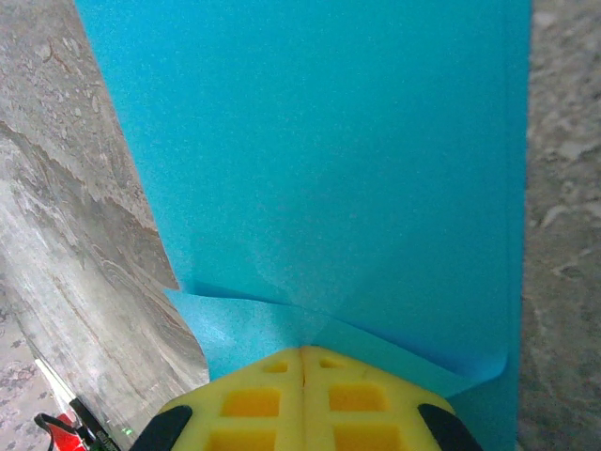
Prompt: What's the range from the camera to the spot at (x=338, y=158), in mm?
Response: 66mm

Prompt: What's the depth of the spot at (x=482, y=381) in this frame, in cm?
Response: 6.3cm

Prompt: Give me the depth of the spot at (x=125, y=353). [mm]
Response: 212mm

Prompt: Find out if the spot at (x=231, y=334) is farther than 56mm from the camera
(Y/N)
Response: Y

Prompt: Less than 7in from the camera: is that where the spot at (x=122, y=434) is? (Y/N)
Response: N

